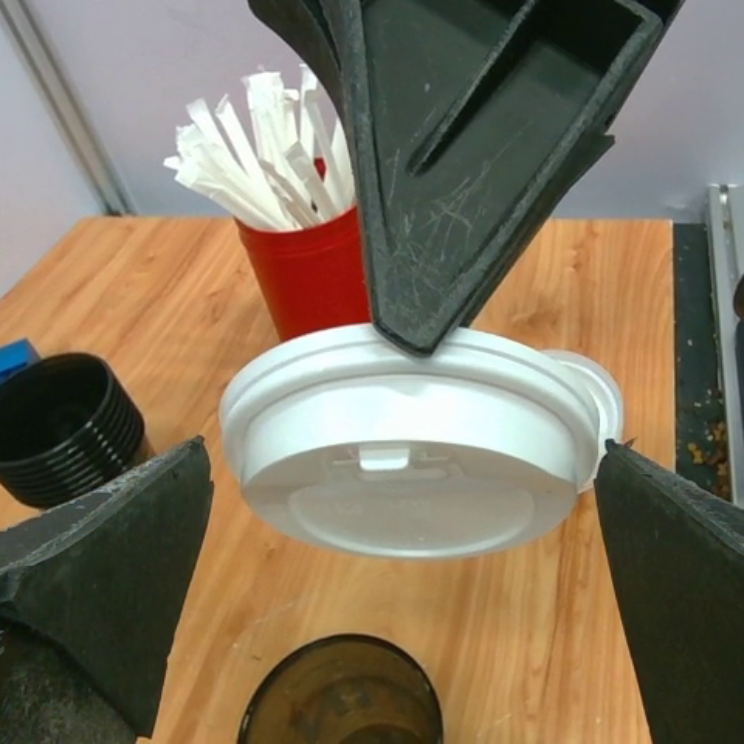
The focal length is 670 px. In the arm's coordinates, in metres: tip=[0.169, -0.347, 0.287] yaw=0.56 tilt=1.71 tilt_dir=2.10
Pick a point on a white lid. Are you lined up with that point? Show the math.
White lid: at (405, 456)
Spot straight below the gripper: (412, 484)
Error right in the picture ≈ 0.004 m
Error up in the picture ≈ -0.013 m (as if seen from straight overhead; perspective puts the point's pixel above the landing spot)
Picture right, in the arm's axes = (cos(yaw), sin(yaw)) = (cos(0.56), sin(0.56)) = (0.847, 0.531)
Picture up, in the arm's axes = (-sin(yaw), cos(yaw)) = (-0.531, 0.847)
Move = error right × picture right + error up × picture up = 0.004 × (0.847, 0.531) + (-0.013) × (-0.531, 0.847) = (0.010, -0.009) m
New position = tip + move = (0.169, -0.347) + (0.010, -0.009) = (0.179, -0.356) m
Length of the move = √(0.010² + (-0.009)²) = 0.013 m
Lined up (within 0.02 m)? 0.013 < 0.02, so yes
